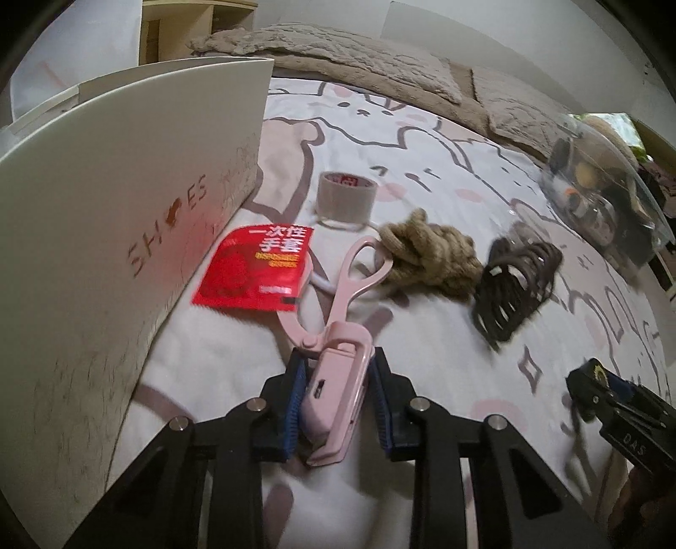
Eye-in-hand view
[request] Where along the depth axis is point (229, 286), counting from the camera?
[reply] 5.2 inches.
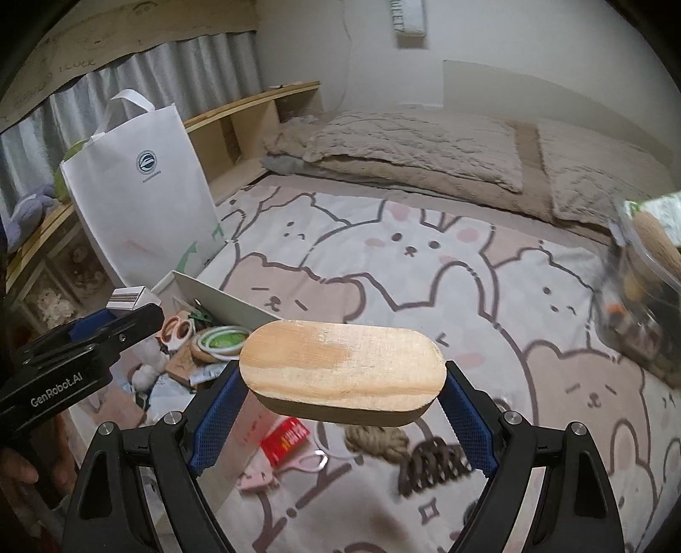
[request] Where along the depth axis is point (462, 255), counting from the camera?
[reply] 19.3 inches.
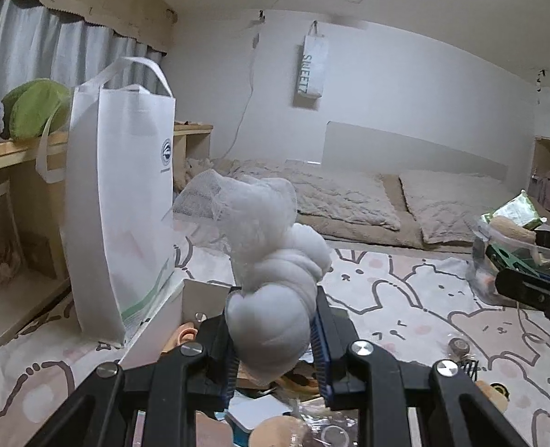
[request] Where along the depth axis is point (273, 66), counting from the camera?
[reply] 48.0 inches.
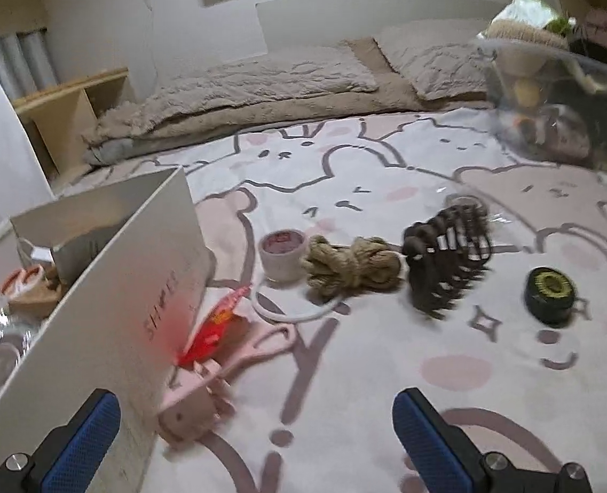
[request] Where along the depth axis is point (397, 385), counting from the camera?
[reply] 7.2 inches.
